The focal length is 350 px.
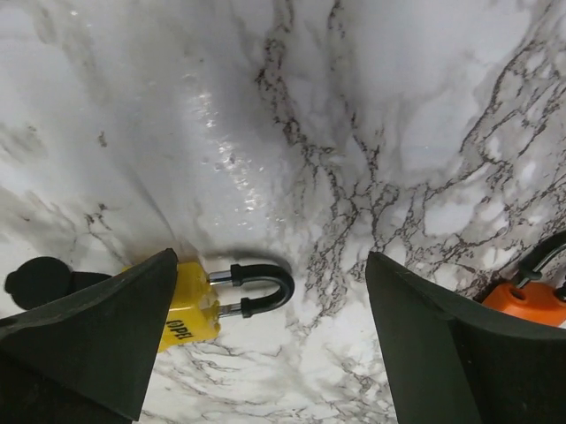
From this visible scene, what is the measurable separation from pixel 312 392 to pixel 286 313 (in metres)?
0.134

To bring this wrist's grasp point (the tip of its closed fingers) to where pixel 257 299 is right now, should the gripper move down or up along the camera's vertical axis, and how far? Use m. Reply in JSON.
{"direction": "down", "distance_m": 0.025}

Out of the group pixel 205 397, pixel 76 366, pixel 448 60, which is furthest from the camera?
pixel 205 397

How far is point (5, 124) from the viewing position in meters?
0.114

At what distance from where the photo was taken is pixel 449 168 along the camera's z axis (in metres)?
0.132

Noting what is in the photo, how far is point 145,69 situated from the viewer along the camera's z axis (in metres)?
0.103

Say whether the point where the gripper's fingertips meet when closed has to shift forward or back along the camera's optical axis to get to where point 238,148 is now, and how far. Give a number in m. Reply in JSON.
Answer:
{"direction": "back", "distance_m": 0.026}

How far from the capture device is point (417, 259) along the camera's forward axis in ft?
0.557

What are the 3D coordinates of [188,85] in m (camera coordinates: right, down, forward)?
(-0.030, -0.041, 0.107)

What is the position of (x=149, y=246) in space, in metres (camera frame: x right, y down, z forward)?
(-0.063, 0.014, 0.159)

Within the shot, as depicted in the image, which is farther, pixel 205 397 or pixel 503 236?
pixel 205 397

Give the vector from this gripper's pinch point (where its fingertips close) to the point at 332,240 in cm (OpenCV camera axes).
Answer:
(2.8, -0.8, 1.0)

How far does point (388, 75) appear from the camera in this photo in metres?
0.106

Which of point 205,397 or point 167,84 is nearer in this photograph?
point 167,84

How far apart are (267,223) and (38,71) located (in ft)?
0.307

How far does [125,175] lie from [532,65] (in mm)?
142

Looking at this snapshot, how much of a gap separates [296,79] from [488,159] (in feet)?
0.259

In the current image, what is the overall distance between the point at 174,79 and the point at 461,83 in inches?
3.52

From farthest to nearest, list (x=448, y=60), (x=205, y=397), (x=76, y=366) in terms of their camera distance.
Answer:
(x=205, y=397), (x=448, y=60), (x=76, y=366)

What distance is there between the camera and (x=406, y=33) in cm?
9.8

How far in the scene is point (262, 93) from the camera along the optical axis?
10.9cm

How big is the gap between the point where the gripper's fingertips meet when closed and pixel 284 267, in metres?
0.024

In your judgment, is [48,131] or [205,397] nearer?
[48,131]

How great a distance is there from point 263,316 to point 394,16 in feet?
0.539

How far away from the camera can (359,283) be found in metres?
0.182

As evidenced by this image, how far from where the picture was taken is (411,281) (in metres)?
0.107

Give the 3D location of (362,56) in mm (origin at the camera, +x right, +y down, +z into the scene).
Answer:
(23, -47, 102)
